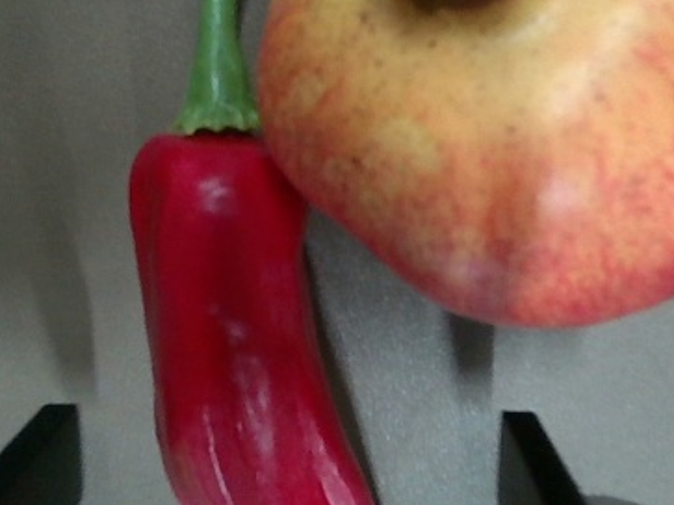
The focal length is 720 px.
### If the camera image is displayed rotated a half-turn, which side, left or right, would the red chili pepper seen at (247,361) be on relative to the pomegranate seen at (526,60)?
Right

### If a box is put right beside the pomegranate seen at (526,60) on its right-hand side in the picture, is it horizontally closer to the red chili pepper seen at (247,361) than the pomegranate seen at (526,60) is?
No

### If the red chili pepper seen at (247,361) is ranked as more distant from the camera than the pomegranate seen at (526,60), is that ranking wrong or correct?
Correct

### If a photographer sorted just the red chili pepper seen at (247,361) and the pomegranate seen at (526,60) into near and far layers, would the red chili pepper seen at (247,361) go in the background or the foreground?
The background

